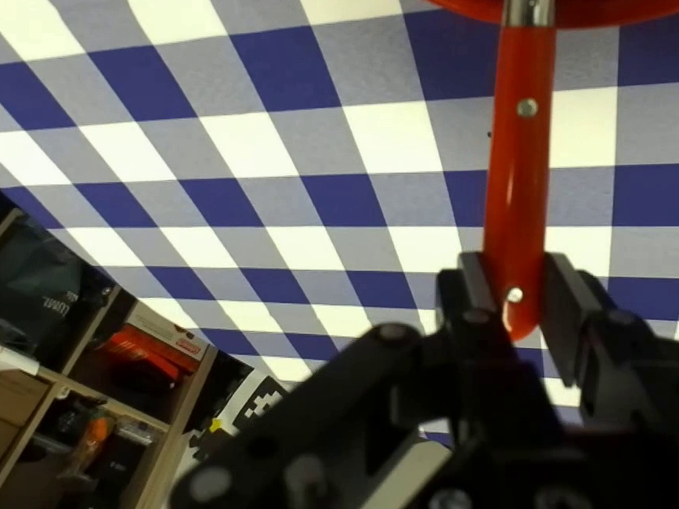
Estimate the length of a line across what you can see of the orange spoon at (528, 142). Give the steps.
True size ≈ 1.6 cm
Edge pixels: (490, 141), (550, 144)
Size in pixels = √((550 - 490)² + (144 - 141)²) = 60 px
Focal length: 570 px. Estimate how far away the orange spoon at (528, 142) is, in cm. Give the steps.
Distance = focal length · true size / size in pixels = 570 · 1.6 / 60 = 15.2 cm
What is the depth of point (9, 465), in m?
1.53
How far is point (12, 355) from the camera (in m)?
1.58
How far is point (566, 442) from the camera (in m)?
0.09
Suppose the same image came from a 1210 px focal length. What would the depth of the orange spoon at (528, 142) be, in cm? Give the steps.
Distance = focal length · true size / size in pixels = 1210 · 1.6 / 60 = 32.3 cm
